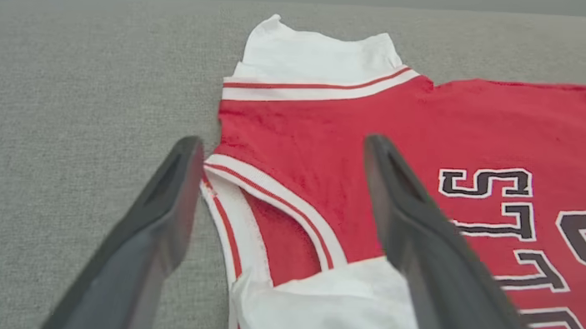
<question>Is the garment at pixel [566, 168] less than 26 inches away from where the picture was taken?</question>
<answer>yes</answer>
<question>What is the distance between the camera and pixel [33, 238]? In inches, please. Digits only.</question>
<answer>8.3</answer>
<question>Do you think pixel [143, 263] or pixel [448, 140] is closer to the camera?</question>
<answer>pixel [143, 263]</answer>
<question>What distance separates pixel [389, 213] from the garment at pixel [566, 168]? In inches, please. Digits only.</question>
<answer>11.0</answer>
